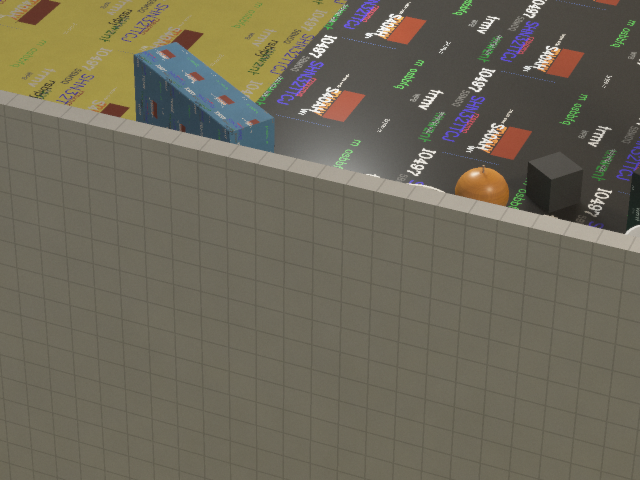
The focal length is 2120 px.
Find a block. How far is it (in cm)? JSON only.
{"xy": [554, 182], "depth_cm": 254.3}
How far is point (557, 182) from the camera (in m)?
2.546
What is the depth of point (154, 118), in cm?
232.6
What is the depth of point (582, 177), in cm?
256.5
